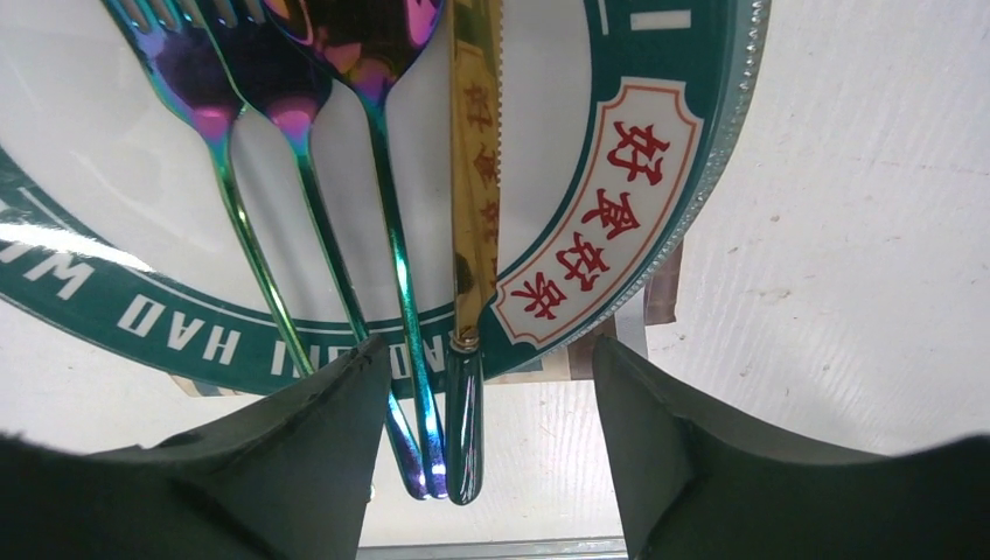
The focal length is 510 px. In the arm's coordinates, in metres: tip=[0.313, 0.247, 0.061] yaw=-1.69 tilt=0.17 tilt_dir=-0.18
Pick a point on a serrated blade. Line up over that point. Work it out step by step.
Serrated blade: at (475, 176)
Spot straight below the gripper: (490, 319)
Gap right in the image ≈ -0.003 m
Gap up in the image ≈ 0.050 m
Image right, in the arm's axes = (cos(yaw), sin(yaw)) = (cos(-1.69), sin(-1.69)) = (-0.119, -0.993)
Image up, in the arm's axes = (-sin(yaw), cos(yaw)) = (0.993, -0.119)
Move = gap right × image right + gap up × image up = -0.003 × (-0.119, -0.993) + 0.050 × (0.993, -0.119) = (0.050, -0.003) m
Goal = tip + move = (0.313, 0.247) + (0.050, -0.003) = (0.363, 0.244) m
Distance to move = √(0.050² + (-0.003)²) = 0.050 m
Lined up before moving (within 0.02 m)? 0.050 ≥ 0.02, so no
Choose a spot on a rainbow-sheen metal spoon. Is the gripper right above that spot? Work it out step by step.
Rainbow-sheen metal spoon: at (363, 34)
Spot straight below the gripper: (490, 319)
Gap right in the image ≈ -0.027 m
Gap up in the image ≈ 0.081 m
Image right, in the arm's axes = (cos(yaw), sin(yaw)) = (cos(-1.69), sin(-1.69)) = (-0.119, -0.993)
Image up, in the arm's axes = (-sin(yaw), cos(yaw)) = (0.993, -0.119)
Move = gap right × image right + gap up × image up = -0.027 × (-0.119, -0.993) + 0.081 × (0.993, -0.119) = (0.084, 0.017) m
Goal = tip + move = (0.313, 0.247) + (0.084, 0.017) = (0.397, 0.264) m
Distance to move = √(0.084² + 0.017²) = 0.086 m
Lined up (within 0.02 m)? 0.086 ≥ 0.02, so no
